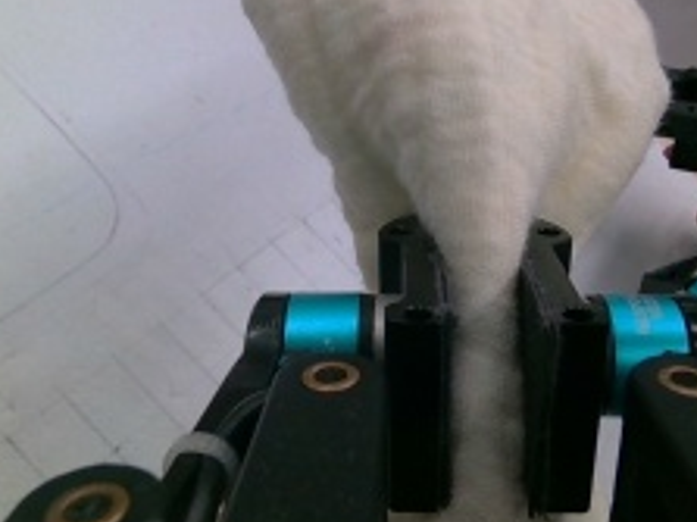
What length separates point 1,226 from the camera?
0.24 meters

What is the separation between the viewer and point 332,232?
0.990ft

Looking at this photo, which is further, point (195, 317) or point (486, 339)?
point (195, 317)

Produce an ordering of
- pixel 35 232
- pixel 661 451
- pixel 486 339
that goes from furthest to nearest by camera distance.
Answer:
pixel 35 232, pixel 486 339, pixel 661 451

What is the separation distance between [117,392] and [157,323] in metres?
0.03

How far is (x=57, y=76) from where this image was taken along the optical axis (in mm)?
282

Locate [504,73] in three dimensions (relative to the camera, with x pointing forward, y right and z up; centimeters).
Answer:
(9.6, 2.3, 2.7)

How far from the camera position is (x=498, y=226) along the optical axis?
0.298 ft

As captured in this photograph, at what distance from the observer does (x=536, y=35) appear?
0.329 ft

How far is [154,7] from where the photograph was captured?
323mm

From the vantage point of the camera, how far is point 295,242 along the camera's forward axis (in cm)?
29.1

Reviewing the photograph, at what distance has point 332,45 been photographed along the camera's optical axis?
0.10 metres

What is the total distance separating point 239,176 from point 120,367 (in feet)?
0.32

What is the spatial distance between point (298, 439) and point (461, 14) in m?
0.07

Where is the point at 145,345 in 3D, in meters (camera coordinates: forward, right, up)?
(0.243, -0.070, -0.029)

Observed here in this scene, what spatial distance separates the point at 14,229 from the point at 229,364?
0.09 metres

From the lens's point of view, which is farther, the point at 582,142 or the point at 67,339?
the point at 67,339

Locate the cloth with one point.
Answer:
(461,67)
